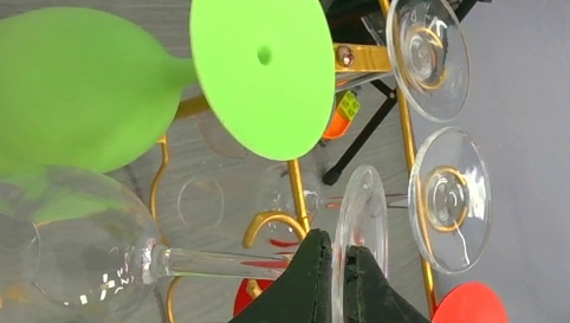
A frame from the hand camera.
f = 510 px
the surface at (142, 174) depth from viewpoint = 52.2cm
Euclidean distance the surface at (427, 6) to the surface at (190, 120) = 35.6cm
lens-to-surface at (194, 303) distance = 54.4cm
